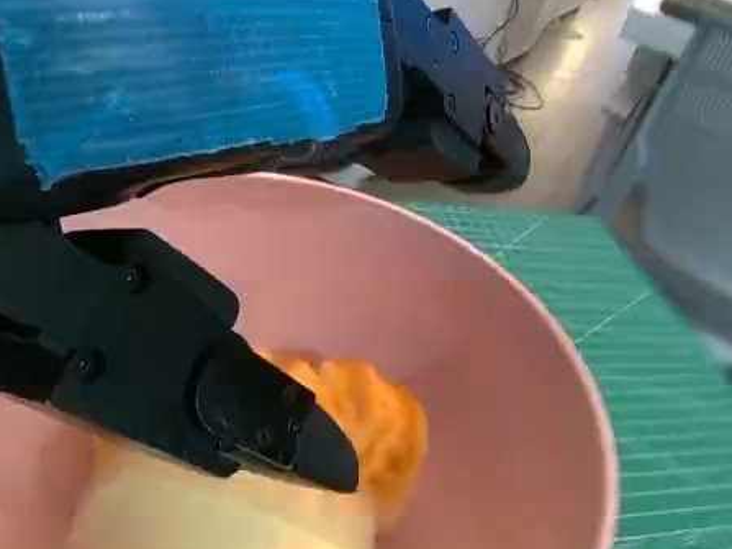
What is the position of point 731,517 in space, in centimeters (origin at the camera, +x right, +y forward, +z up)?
(16.5, 28.9, -10.9)

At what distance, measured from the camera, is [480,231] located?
43.3 cm

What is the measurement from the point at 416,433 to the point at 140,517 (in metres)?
0.09

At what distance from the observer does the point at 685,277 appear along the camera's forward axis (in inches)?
37.33

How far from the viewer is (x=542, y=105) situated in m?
2.38

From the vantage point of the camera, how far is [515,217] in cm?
45.7

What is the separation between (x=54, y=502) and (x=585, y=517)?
14.6 centimetres

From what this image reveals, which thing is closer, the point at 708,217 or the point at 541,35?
the point at 708,217

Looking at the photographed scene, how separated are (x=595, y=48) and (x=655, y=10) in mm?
2465

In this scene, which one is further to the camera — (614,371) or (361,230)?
(614,371)

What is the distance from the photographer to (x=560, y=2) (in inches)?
116.16

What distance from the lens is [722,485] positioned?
30.2cm

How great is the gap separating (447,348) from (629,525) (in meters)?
0.12

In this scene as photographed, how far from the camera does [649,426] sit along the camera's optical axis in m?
0.32

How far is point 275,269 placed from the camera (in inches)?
10.16

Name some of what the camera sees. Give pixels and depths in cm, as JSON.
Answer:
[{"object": "bread", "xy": [220, 548], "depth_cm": 16.5}, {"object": "bowl", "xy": [555, 377], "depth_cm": 21.1}]

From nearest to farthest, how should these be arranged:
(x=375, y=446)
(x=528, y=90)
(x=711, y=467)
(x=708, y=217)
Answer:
(x=375, y=446) → (x=711, y=467) → (x=708, y=217) → (x=528, y=90)

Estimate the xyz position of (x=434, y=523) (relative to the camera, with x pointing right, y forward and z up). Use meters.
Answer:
(0.023, 0.219, -0.083)
